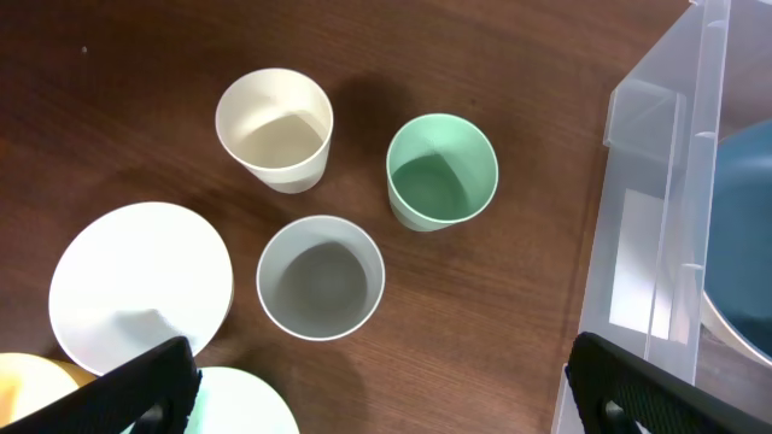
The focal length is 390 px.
Operator: The distance from the gripper fingertips to the white bowl at column 138, row 287 is what (millimetres)? Digits only.
Robot: 291
Operator: What's the forward offset of the cream cup at column 276, row 128 from the fingertips along the tool axis (millimetres)? Digits only.
Robot: 253
Operator: What's the depth of the green cup at column 440, row 171 in this frame (millimetres)? Digits only.
Robot: 341
Operator: gripper pushed 400mm where it points... still short of the grey cup at column 321, row 277?
Robot: Nope
Operator: How should the TCP move, along its own three axes, to reach the mint bowl at column 235, row 408 (millimetres)? Digits only. Positive means right and up and forward.
Robot: -114, -186, 130
Operator: To aim at the yellow dish at column 22, row 392, where should the TCP go, across and up or down (millimetres)? Digits only. Use signs: + is right and up.
Robot: -260, -162
Operator: Does the end effector have to travel left to line up with the cream cup at column 276, row 128?
Robot: Yep
Operator: If the gripper moves 300mm in the direction it points, is it still short of the yellow dish at column 22, row 392, or not?
Robot: Nope
